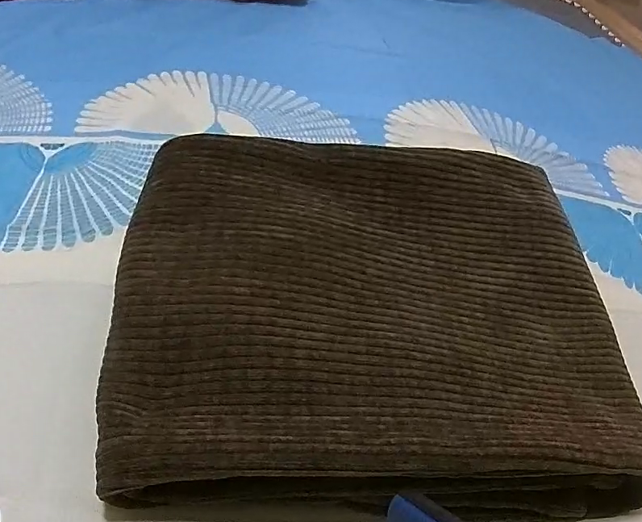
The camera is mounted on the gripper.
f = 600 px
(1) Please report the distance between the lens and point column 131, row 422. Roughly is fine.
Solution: 11 inches
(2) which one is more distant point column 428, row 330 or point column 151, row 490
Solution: point column 428, row 330
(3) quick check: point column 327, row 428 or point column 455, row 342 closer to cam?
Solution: point column 327, row 428
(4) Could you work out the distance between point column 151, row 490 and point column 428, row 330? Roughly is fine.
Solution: 7 inches
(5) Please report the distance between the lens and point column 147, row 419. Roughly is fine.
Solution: 11 inches
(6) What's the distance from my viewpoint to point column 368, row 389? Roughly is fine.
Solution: 12 inches
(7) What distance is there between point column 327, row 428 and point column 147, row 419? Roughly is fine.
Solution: 4 inches
